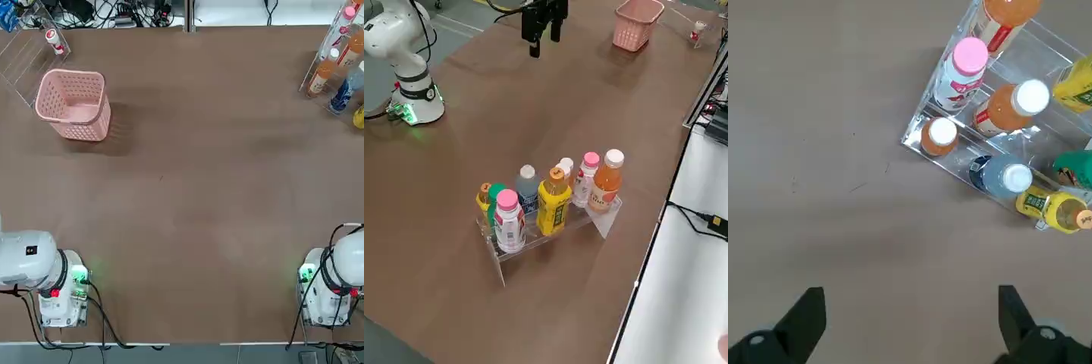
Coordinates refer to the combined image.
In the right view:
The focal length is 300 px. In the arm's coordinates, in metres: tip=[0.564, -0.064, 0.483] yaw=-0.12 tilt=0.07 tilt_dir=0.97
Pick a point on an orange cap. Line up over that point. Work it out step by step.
Orange cap: at (1086, 219)
Where the gripper would land: (920, 196)
Offset right in the picture ≈ 0.239 m
Offset up in the picture ≈ -0.013 m
Picture right, in the arm's axes = (cos(yaw), sin(yaw)) = (cos(-0.12), sin(-0.12)) = (0.993, -0.120)
Picture up, in the arm's axes = (-sin(yaw), cos(yaw)) = (0.120, 0.993)
Move = offset right · picture right + offset up · picture up = 0.239 · (0.993, -0.120) + (-0.013) · (0.120, 0.993) = (0.236, -0.042) m
Target = tip + move = (0.564, -0.064) + (0.236, -0.042) = (0.800, -0.106) m
Length of the move = √(0.236² + (-0.042)²) = 0.240 m
Already lined up (within 0.02 m)? 0.240 ≥ 0.02, so no
